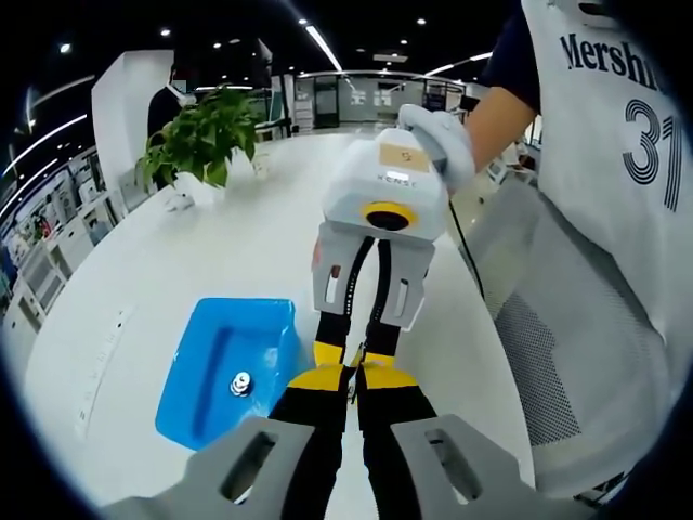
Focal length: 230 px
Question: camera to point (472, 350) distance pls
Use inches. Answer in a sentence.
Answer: Relative to the camera, point (472, 350) sits at a depth of 8.9in.

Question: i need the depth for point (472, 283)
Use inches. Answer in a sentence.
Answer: The distance from the camera to point (472, 283) is 12.2in.

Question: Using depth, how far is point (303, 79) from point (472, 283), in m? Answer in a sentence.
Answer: Point (303, 79) and point (472, 283) are 6.747m apart.

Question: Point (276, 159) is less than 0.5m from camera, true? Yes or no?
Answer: No

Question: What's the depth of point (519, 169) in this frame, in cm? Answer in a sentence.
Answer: Point (519, 169) appears at a camera distance of 163.8cm.

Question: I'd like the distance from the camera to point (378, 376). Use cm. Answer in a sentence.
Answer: From the lens, point (378, 376) is about 9.4cm away.

